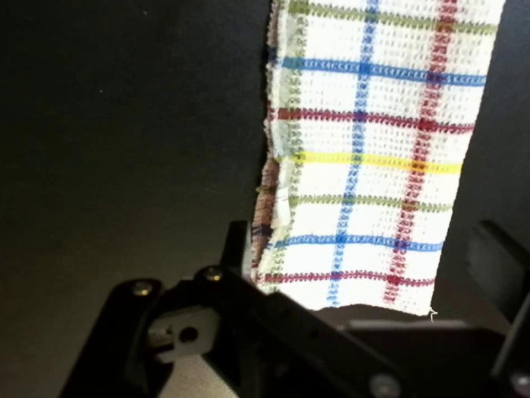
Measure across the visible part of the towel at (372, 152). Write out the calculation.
True size ≈ 13.0 cm
Opposite edges: (268, 144), (463, 159)
Apparent size = √((463 - 268)² + (159 - 144)²) = 196 px
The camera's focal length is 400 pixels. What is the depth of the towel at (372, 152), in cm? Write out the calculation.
Depth = focal length × true size / apparent size = 400 × 13.0 / 196 = 26.5 cm
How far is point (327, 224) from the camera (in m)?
0.28
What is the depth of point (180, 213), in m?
0.26
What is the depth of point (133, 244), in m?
0.26
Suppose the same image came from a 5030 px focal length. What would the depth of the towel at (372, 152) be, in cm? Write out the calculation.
Depth = focal length × true size / apparent size = 5030 × 13.0 / 196 = 333.6 cm
